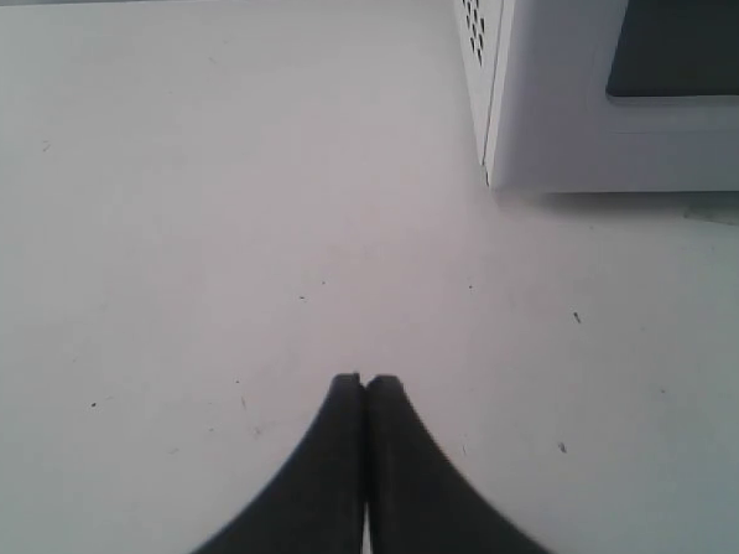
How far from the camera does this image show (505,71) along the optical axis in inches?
12.32

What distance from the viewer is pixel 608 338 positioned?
1.003ft

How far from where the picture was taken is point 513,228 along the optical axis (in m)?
0.370

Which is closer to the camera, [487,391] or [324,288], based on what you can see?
[487,391]

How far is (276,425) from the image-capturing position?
10.69 inches

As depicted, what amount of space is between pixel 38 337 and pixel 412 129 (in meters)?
0.286

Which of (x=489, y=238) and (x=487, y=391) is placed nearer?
(x=487, y=391)

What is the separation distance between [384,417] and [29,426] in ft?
0.783

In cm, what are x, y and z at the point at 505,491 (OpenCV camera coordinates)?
(5.4, 8.5, 24.8)

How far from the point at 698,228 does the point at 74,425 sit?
1.156 ft

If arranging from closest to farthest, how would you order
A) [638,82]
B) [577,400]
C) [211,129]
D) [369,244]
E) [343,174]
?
[577,400] < [638,82] < [369,244] < [343,174] < [211,129]

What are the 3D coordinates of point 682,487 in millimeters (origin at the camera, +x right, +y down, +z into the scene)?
(123, 83, 248)

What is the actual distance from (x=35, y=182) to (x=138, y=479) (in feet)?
0.837

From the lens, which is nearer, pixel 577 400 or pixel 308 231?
pixel 577 400

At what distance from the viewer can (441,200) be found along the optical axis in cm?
39.3

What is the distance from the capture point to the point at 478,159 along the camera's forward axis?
1.389ft

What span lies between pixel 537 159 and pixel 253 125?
22.5cm

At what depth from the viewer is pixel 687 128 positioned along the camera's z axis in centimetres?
33.0

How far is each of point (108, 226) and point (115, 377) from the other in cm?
12.5

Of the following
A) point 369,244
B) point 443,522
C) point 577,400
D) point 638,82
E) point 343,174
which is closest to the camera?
point 443,522

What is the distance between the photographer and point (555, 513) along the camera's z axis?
0.241 m

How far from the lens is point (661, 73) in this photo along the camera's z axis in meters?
0.312

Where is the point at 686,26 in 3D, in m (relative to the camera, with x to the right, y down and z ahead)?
(0.152, -0.120, 0.295)
